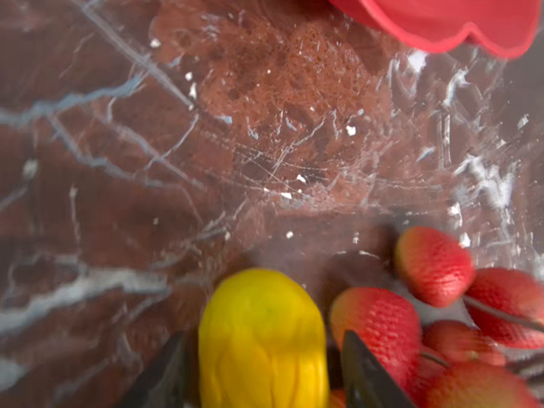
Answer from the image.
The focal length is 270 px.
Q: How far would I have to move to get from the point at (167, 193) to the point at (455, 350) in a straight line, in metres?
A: 0.158 metres
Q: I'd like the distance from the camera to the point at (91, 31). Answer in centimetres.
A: 8.9 centimetres
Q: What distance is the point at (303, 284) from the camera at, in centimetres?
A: 13.3 centimetres
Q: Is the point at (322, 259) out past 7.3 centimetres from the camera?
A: Yes
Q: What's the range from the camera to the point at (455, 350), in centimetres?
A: 14.5 centimetres
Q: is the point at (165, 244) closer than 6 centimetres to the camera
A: No
